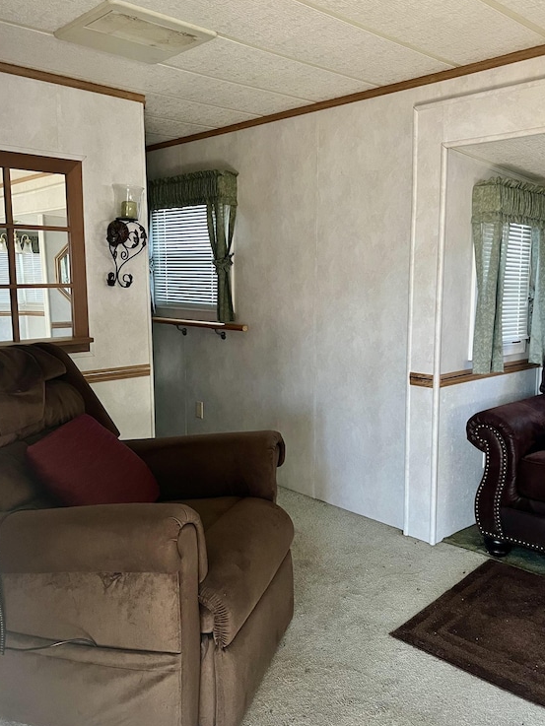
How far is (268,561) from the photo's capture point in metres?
2.02

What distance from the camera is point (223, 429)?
442cm

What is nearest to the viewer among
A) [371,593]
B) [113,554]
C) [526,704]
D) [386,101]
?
[113,554]

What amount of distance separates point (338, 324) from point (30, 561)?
226 centimetres

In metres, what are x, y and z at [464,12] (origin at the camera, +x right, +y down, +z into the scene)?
(0.70, -1.27, 2.24)

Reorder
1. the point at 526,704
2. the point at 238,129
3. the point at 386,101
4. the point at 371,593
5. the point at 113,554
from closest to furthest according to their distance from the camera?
the point at 113,554 → the point at 526,704 → the point at 371,593 → the point at 386,101 → the point at 238,129

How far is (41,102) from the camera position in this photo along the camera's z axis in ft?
9.76

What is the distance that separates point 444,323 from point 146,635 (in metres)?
2.04

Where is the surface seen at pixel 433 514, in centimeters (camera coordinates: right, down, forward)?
(81, 76, 314)

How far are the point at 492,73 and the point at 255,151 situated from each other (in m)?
1.61

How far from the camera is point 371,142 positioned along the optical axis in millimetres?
3283

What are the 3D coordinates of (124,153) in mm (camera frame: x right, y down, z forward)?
(-778, -1107, 3300)

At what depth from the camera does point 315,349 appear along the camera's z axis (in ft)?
12.2

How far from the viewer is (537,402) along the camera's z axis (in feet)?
10.5

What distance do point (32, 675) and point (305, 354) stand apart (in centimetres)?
237

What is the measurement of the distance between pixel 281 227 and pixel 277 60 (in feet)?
3.87

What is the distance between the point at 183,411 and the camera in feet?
15.5

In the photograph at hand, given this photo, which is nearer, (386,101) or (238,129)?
(386,101)

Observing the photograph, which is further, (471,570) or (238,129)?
(238,129)

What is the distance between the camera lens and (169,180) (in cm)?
445

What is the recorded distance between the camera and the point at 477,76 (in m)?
2.80

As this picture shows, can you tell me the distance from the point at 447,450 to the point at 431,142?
153cm

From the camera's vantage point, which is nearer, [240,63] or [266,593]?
[266,593]
